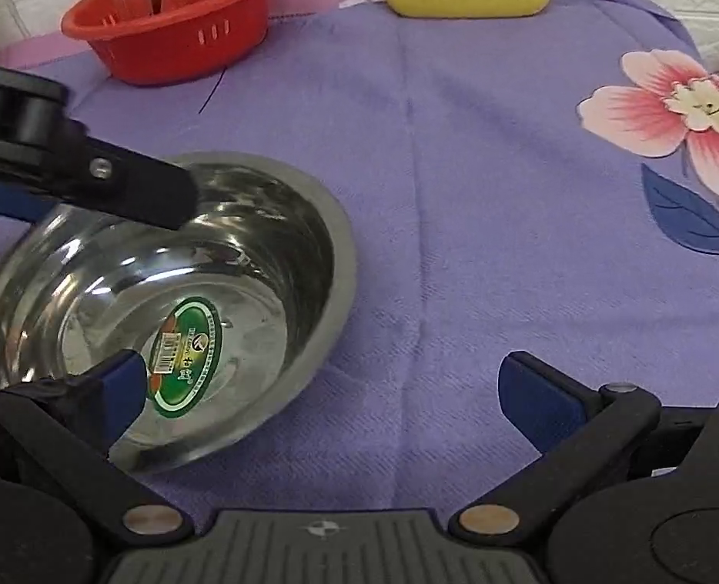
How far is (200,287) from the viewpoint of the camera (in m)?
0.230

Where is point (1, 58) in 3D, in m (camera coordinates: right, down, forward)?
(-0.383, -0.240, 0.490)

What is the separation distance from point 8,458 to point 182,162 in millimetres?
170

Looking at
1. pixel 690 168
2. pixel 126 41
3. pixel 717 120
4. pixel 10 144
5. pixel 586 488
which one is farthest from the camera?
pixel 126 41

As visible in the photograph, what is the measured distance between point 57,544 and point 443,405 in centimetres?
14.8

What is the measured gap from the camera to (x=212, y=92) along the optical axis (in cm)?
36.2

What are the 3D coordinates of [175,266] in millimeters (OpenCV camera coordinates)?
(-75, -9, 227)

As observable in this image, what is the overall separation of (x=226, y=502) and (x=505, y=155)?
0.669 ft

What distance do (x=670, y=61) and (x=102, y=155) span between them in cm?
35.8

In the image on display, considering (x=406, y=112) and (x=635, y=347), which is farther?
(x=406, y=112)

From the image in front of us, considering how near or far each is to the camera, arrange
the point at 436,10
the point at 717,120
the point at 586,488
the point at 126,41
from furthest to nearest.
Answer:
1. the point at 436,10
2. the point at 126,41
3. the point at 717,120
4. the point at 586,488

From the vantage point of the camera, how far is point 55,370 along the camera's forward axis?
18.9 centimetres

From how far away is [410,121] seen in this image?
11.99 inches

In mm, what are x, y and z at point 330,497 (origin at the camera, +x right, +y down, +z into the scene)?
(-8, 64, 169)

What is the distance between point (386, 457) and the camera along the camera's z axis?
176mm

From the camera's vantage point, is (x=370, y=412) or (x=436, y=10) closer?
(x=370, y=412)

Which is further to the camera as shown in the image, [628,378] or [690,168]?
[690,168]

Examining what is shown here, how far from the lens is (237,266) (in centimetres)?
22.6

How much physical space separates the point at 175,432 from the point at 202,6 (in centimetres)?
26.6

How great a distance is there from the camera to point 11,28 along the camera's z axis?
49.3cm

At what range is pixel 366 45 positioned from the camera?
38.0 cm

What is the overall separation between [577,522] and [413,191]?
0.216 meters

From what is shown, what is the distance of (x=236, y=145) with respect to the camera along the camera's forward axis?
0.309 m
